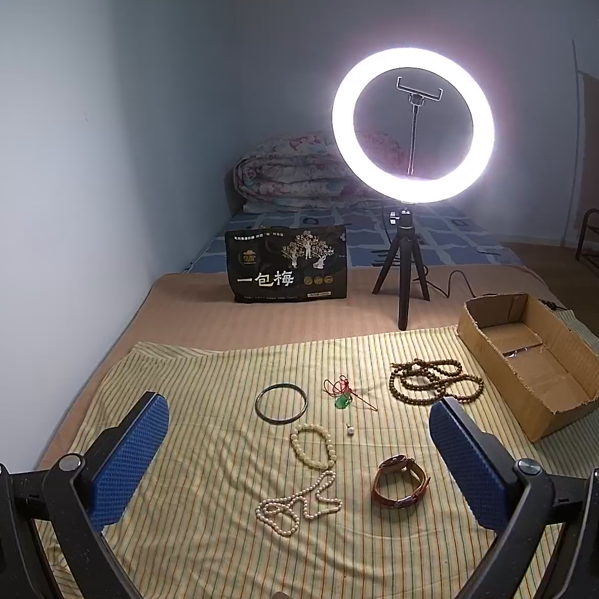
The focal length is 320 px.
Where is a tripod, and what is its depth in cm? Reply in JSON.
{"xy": [403, 243], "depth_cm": 51.7}
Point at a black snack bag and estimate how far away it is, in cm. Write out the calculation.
Pixel: (275, 262)
Edges: (227, 266), (346, 262)
Size in the image = √((346 - 227)² + (266 - 262)²) = 119 px
True size ≈ 23.1 cm
Depth = focal length × true size / size in the image = 320 × 23.1 / 119 = 62.1 cm
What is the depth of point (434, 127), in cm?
143.2
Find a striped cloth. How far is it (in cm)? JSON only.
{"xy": [381, 570], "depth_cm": 21.2}
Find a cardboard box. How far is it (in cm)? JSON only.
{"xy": [543, 368], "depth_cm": 38.7}
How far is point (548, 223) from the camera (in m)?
1.590
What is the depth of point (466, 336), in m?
0.458
